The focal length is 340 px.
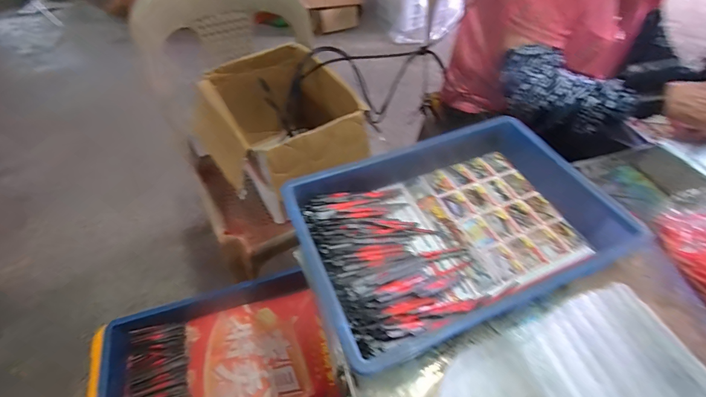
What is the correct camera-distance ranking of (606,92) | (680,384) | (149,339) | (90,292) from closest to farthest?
(680,384) → (606,92) → (149,339) → (90,292)

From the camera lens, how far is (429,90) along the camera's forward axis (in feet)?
3.499

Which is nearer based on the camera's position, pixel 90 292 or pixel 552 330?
pixel 552 330

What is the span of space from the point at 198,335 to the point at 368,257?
487mm

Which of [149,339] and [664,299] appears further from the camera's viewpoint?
[149,339]

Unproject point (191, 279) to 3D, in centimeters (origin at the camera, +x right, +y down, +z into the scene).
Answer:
(-51.8, 25.9, 108.6)

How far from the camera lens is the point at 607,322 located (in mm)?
462

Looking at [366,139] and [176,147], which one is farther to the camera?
[176,147]

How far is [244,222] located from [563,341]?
0.619 metres

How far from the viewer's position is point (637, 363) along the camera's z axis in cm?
43.8

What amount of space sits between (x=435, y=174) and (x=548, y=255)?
220 millimetres

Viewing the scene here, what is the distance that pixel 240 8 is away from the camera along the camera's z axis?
798mm

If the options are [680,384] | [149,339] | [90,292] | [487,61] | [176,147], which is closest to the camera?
[680,384]

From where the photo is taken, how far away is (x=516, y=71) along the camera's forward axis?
0.661 meters

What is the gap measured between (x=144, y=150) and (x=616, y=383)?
6.239 feet

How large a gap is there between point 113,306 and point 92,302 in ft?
0.233

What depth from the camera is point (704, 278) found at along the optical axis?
48.7 centimetres

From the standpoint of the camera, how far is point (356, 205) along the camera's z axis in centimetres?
55.0

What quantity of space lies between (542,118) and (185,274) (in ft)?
3.538

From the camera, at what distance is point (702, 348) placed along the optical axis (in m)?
0.475

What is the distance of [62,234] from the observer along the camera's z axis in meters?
1.239

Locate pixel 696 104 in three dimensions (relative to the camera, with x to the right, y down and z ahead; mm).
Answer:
(564, -154, 581)

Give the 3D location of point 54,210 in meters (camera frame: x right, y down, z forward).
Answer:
(-1.241, 0.051, 1.405)
